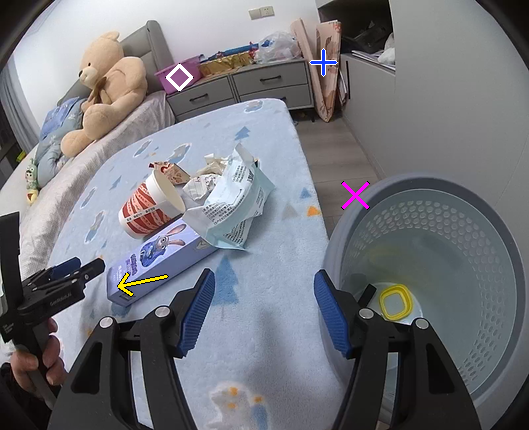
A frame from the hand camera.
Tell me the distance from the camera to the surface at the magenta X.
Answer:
79.0 cm
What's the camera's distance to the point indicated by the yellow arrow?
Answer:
17.5 cm
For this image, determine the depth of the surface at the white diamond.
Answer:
95.0 cm
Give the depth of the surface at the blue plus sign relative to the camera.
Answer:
98.4 cm
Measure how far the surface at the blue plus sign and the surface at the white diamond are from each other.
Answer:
92.6 cm
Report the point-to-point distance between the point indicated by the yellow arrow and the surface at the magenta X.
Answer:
83.8 cm
